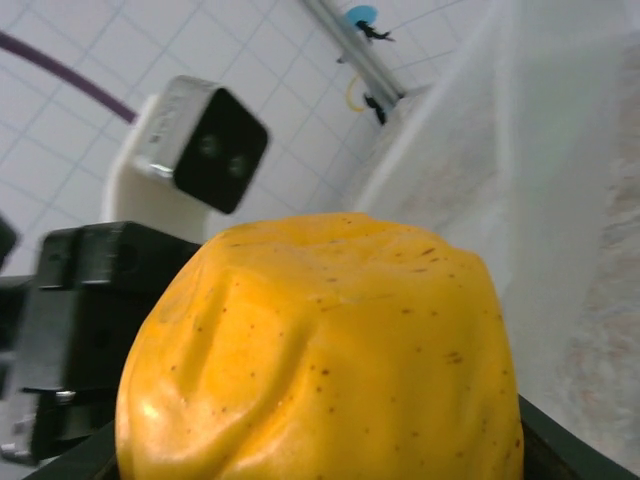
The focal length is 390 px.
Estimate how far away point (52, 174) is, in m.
0.542
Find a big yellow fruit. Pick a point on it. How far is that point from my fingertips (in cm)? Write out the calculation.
Where the fingertips would meet: pixel (332, 383), depth: about 9.5 cm
Big yellow fruit: pixel (332, 345), depth: about 5.7 cm
Forward = object depth - fingertip depth = 5.7 - 9.5 = -3.8 cm
Right of the fingertips: about -0.1 cm
Down from the fingertips: about -1.9 cm
Total distance = sqrt(forward^2 + right^2 + down^2) = sqrt((-3.8)^2 + (-0.1)^2 + (-1.9)^2) = 4.2 cm
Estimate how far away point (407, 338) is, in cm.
6.0
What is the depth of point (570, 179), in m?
0.415
